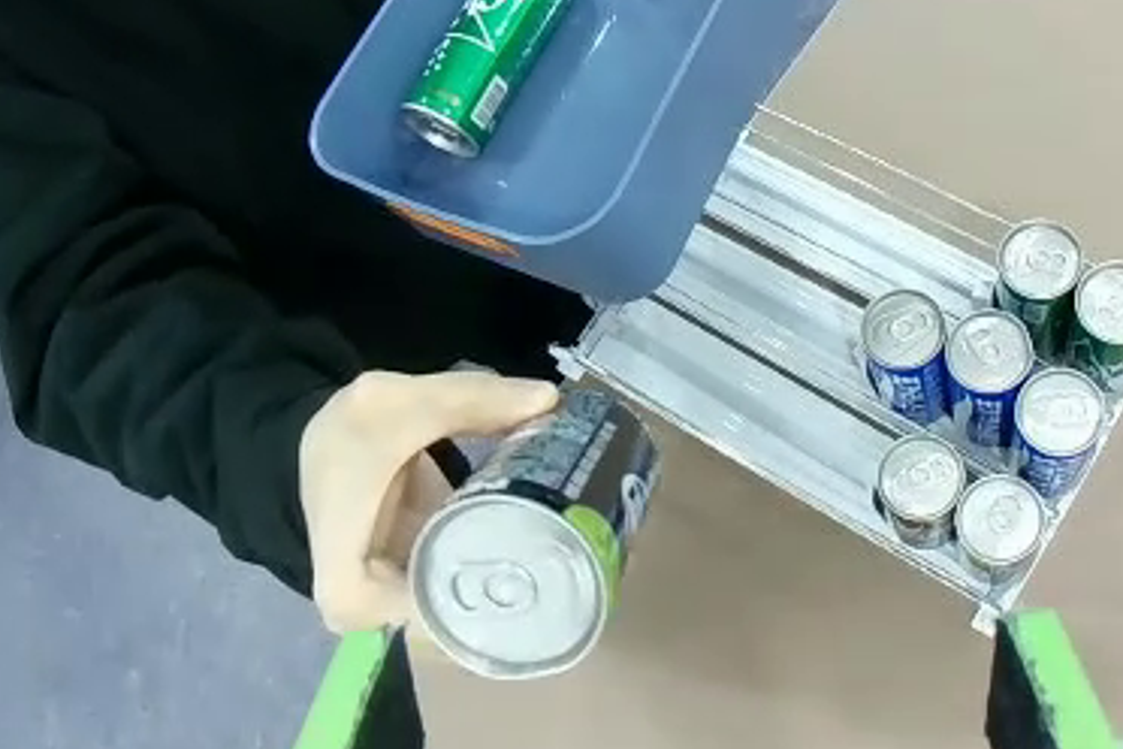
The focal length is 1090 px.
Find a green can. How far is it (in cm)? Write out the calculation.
Position in the image: (490, 40)
Opposite edges: (454, 18), (531, 65)
Size in pixels = √((531 − 454)² + (65 − 18)²) = 90 px
Real size ≈ 5.2 cm
Distance = focal length × real size ÷ size in pixels = 1090 × 5.2 ÷ 90 = 63.0 cm
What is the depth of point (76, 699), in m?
1.794
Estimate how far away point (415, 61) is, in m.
0.589
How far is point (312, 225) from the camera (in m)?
0.689
